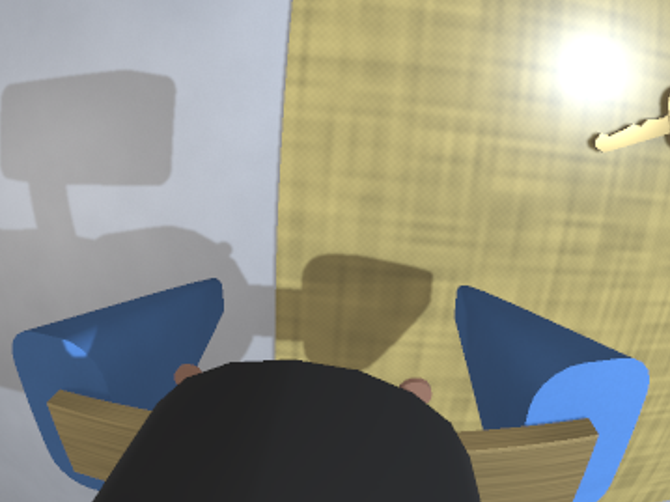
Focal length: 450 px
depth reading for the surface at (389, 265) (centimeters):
16.0
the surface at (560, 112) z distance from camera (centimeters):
13.4
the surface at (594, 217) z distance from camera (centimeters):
14.5
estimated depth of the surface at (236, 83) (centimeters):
14.5
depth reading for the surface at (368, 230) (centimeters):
15.6
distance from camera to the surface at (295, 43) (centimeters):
13.6
